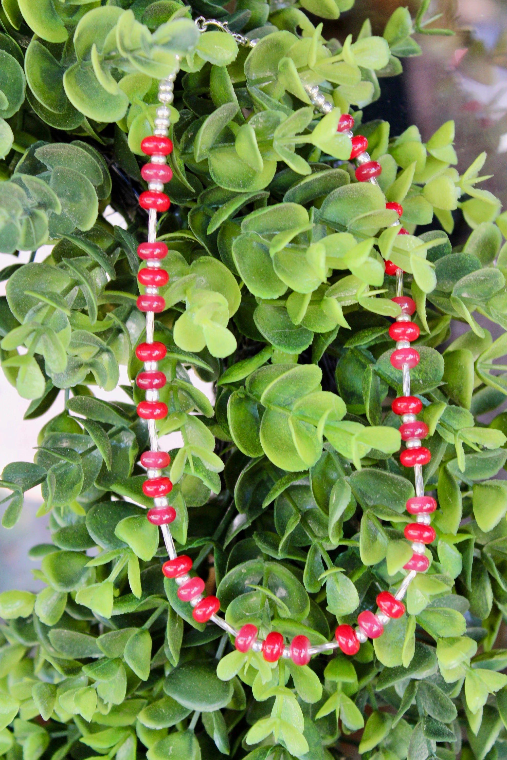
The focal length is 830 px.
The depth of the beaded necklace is 27 centimetres.
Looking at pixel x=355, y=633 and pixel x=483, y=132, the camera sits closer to pixel x=355, y=633.
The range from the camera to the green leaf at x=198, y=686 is 28 centimetres.
